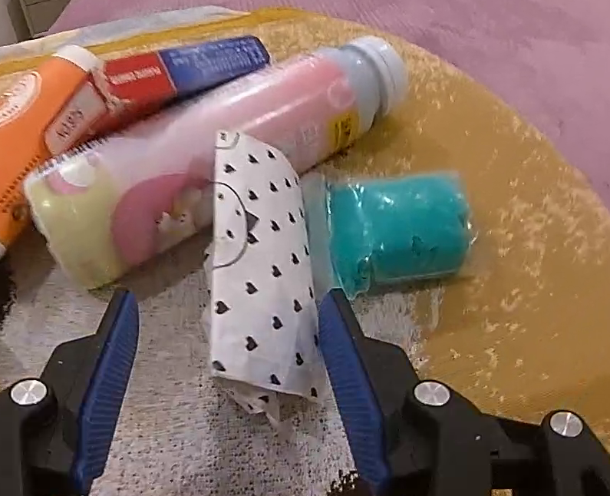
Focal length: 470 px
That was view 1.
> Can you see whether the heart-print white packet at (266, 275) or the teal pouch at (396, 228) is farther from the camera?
teal pouch
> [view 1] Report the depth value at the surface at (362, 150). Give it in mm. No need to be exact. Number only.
217
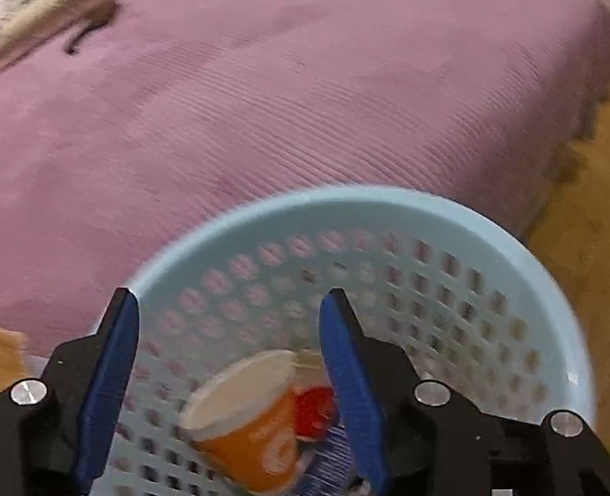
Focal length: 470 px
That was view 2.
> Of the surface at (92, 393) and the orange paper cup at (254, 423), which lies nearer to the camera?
surface at (92, 393)
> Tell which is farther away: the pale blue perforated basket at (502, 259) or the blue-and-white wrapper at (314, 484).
blue-and-white wrapper
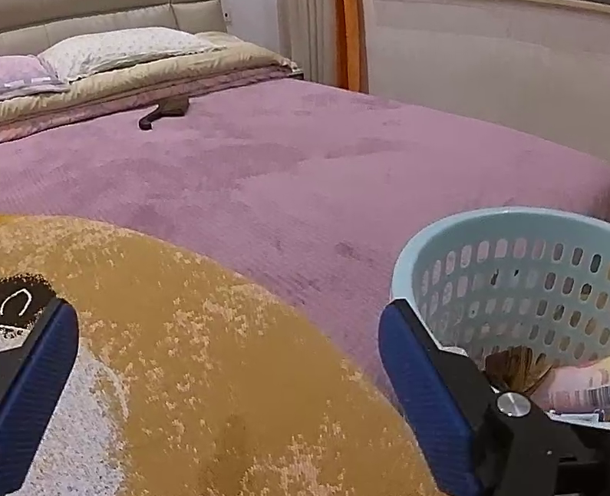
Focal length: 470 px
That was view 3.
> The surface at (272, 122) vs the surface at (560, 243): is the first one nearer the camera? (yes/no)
No.
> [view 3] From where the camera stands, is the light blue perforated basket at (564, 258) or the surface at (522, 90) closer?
light blue perforated basket at (564, 258)
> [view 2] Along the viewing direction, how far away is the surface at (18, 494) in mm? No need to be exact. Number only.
51
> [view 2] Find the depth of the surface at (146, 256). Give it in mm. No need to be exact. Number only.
538
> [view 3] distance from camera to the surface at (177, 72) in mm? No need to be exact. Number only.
1599
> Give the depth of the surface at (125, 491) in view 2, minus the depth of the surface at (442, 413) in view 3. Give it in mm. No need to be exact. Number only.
138
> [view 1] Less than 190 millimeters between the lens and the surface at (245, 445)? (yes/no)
Yes.
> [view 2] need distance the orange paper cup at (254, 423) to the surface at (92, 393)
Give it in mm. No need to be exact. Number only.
267
